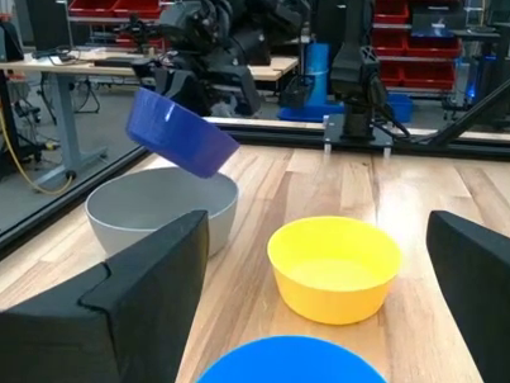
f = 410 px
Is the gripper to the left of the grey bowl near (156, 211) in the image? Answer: No.
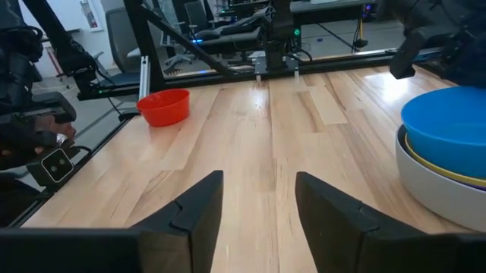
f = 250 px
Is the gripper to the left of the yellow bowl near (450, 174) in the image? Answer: Yes.
